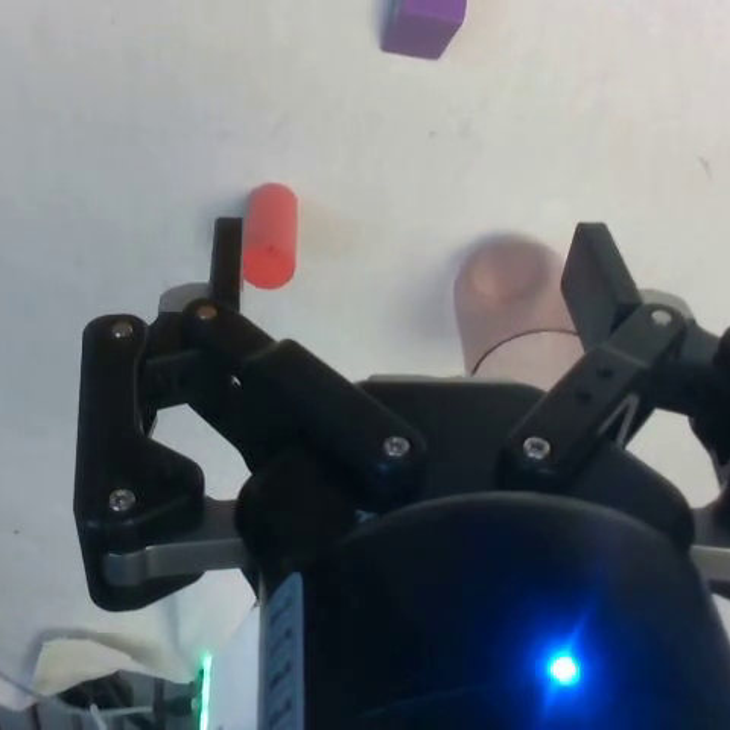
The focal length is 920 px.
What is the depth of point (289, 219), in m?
0.487
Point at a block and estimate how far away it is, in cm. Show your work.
Position in the image: (422, 29)
Edge pixels: (385, 29), (458, 29)
Size in the image = 458 - 385 = 73 px
True size ~ 3.4 cm
Depth = focal length * true size / size in the image = 920 * 3.4 / 73 = 42.8 cm
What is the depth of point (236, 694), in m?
0.843
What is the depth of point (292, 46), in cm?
45.7
